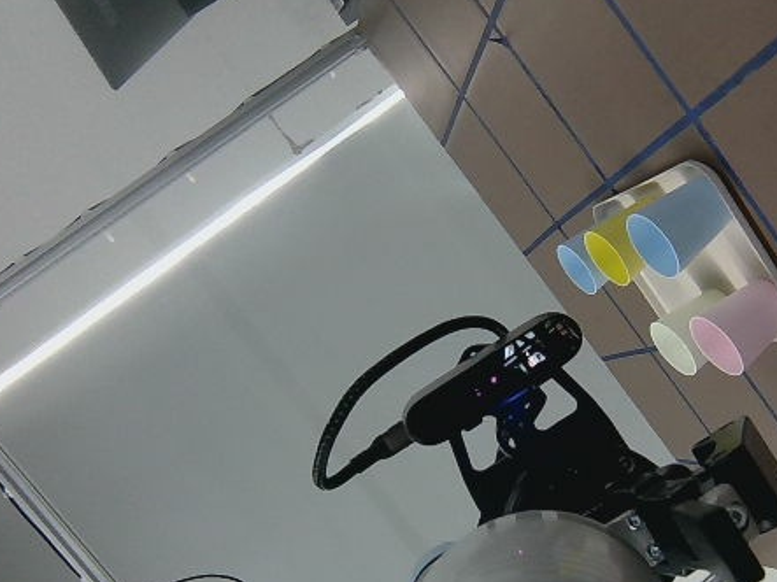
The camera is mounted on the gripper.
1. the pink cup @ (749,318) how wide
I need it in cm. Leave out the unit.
6.6
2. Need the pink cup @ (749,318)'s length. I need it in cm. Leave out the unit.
10.2
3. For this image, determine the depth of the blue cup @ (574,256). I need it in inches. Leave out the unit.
40.8
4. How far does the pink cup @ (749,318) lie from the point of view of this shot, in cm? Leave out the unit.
82.5
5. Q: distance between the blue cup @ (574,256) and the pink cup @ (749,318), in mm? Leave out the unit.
280
